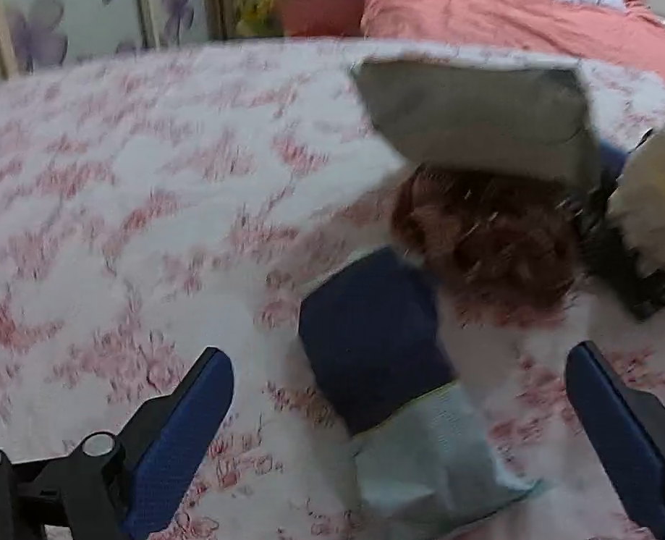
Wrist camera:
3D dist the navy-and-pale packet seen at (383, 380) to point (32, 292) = 7.9 inches
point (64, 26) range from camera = 39.4 inches
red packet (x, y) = not in view
